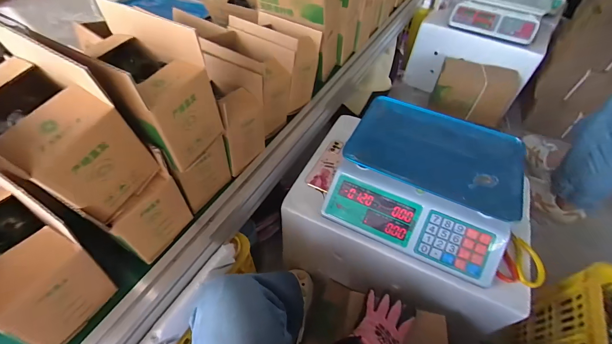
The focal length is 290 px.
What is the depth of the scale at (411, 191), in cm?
59.6
